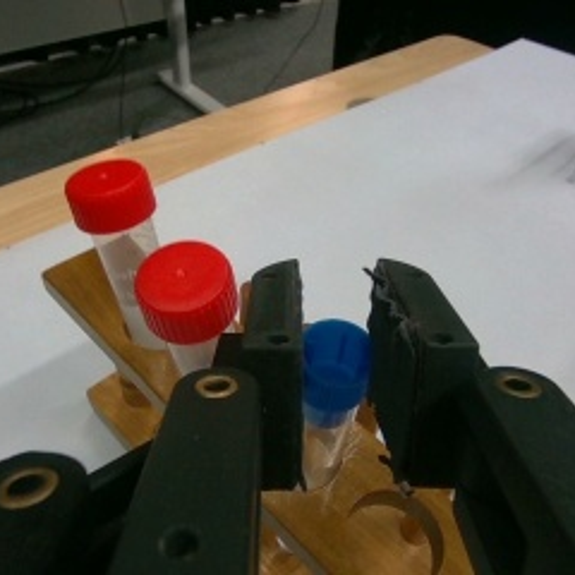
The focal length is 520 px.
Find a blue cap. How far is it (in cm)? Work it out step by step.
Position in the image: (339, 353)
Edge pixels: (337, 319), (337, 422)
Apparent size = 422 - 319 = 103 px
True size ≈ 1.8 cm
Distance from the camera = focal length × true size / apparent size = 520 × 1.8 / 103 = 9.1 cm
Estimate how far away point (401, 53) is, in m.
0.613
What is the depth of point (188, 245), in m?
0.113
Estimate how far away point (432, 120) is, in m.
0.453
